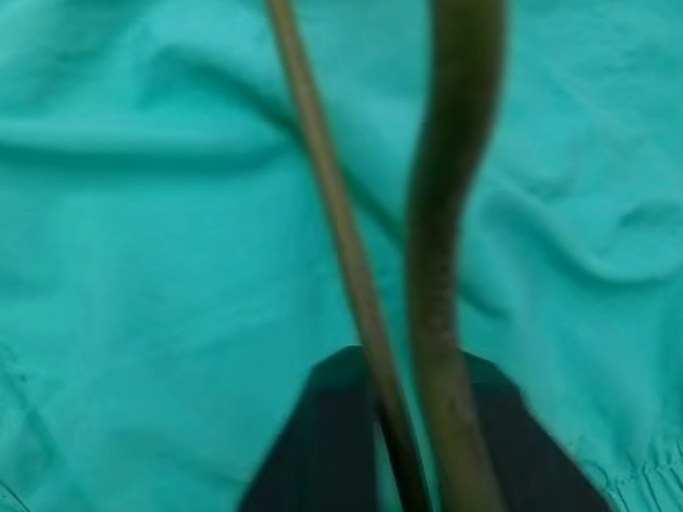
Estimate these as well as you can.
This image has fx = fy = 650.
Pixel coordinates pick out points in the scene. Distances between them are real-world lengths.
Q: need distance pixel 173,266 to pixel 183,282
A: 0.4 cm
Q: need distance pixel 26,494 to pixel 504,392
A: 11.3 cm
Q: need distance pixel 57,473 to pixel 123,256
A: 5.0 cm
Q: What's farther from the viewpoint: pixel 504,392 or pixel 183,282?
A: Pixel 183,282
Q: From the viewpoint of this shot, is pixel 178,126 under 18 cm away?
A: Yes
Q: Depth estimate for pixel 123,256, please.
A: 14.4 cm
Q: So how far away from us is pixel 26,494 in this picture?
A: 13.5 cm
